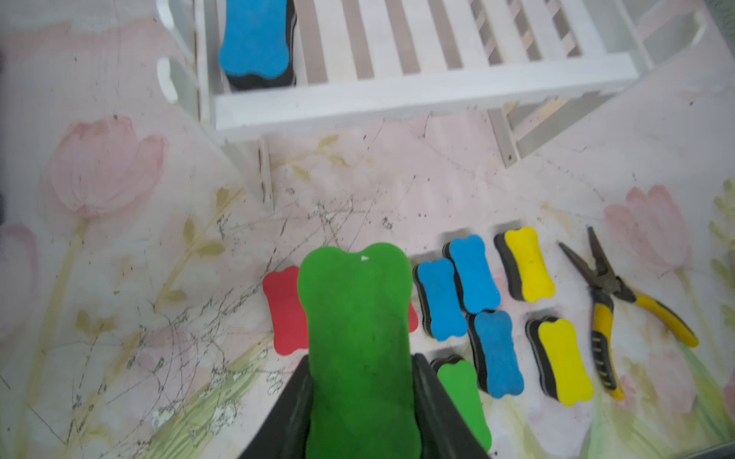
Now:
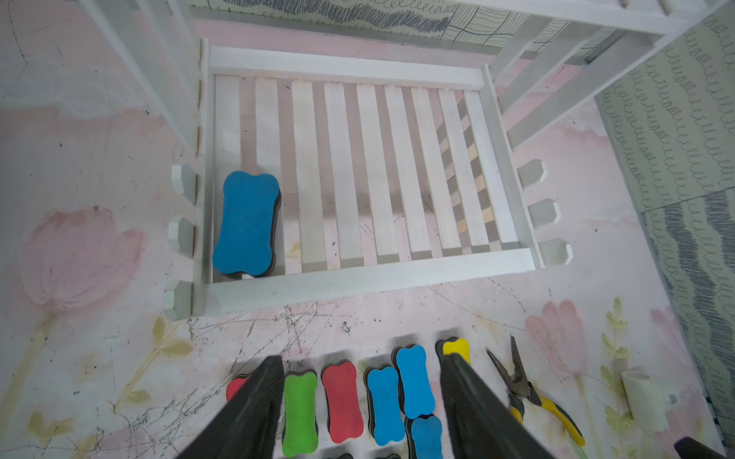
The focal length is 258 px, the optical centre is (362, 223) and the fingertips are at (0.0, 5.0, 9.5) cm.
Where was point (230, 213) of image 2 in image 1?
[234, 9]
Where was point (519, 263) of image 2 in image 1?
[615, 71]
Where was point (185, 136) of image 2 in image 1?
out of view
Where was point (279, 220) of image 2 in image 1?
[296, 38]
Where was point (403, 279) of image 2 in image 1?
[461, 86]
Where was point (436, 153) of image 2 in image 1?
out of view
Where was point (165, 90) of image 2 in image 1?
out of view
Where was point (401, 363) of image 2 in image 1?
[456, 253]
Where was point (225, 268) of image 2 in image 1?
[234, 69]
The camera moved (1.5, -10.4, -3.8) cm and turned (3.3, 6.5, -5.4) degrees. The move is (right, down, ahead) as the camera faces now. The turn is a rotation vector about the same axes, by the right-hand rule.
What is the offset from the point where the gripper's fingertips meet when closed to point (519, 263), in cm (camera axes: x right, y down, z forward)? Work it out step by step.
Match in image 1: (615, 71)
Lens distortion: small
Corrected for the turn = (615, 71) rotated by (-3.3, -6.5, 5.4) degrees = (568, 124)
Parallax in y = 124 - 263 = -139 px
Pixels from centre = 124 - 223 = -99 px
Depth = (focal length × move down - pixels from centre × move ahead) / parallax = (258 × (-10.4) - (-99) × (-3.8)) / (-139) = (-2683.2 - 376.2) / (-139) = -3059.4 / (-139) = 22.0 cm
Right of the camera ≈ 13.4 cm
Down from the camera ≈ 3.2 cm
Offset = (right, down, depth) - fingertips = (13.4, 3.2, 22.0) - (0.0, 5.0, 9.5) = (13.4, -1.8, 12.5) cm
Is that point where the fingertips would close? no
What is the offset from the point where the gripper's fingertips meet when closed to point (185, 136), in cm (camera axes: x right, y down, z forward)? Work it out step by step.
Match in image 1: out of view, so can't triangulate
Estimated depth ≈ 17.4 cm
Right of the camera ≈ -11.9 cm
Down from the camera ≈ -5.5 cm
Offset = (right, down, depth) - fingertips = (-11.9, -5.5, 17.4) - (0.0, 5.0, 9.5) = (-11.9, -10.5, 7.9) cm
Is that point where the fingertips would close? no
